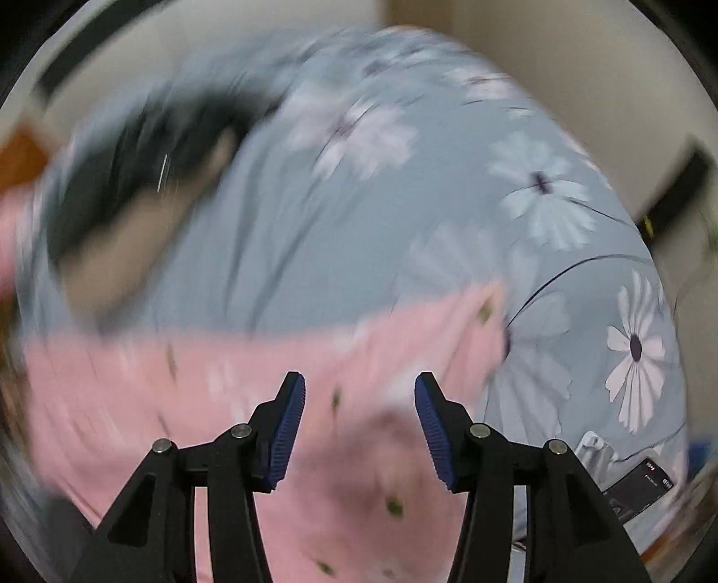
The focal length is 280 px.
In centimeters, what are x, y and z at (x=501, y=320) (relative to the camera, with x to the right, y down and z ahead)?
(13.4, 1.2, 23.1)

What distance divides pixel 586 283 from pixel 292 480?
14.30 inches

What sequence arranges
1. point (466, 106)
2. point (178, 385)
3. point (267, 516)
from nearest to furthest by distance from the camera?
point (267, 516) < point (178, 385) < point (466, 106)

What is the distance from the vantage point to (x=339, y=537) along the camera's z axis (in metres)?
0.179

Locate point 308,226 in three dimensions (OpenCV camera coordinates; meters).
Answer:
(-0.052, -0.087, 0.284)

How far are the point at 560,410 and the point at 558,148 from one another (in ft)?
1.327

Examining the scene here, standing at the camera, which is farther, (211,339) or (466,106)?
(466,106)

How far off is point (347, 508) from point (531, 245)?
1.042 feet

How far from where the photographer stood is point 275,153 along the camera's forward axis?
0.317 metres

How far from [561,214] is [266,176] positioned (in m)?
0.379

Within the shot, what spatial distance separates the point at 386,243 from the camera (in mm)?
269

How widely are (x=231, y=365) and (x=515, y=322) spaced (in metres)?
0.274

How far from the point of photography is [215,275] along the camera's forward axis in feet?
0.901

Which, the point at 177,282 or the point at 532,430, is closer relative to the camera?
the point at 532,430

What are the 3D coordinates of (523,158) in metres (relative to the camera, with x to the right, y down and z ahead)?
(0.241, -0.215, 0.301)

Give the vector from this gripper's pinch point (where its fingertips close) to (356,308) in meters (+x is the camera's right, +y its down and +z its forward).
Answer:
(-0.001, -0.036, 0.123)

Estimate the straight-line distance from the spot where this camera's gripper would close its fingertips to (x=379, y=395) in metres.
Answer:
0.101

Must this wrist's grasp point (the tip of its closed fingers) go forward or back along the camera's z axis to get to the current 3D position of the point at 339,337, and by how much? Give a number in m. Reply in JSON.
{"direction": "forward", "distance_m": 0.110}

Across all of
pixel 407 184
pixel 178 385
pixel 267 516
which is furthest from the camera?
pixel 407 184

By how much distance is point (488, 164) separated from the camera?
300 mm

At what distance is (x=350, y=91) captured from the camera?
1.305 ft

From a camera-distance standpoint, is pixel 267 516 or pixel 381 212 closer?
pixel 267 516

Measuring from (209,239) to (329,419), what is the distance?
0.782 feet

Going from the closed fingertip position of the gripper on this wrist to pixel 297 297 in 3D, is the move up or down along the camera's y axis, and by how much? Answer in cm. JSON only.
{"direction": "up", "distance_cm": 4.6}

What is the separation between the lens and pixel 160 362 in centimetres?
25.2

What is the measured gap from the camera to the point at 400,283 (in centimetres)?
25.4

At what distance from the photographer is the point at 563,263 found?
239mm
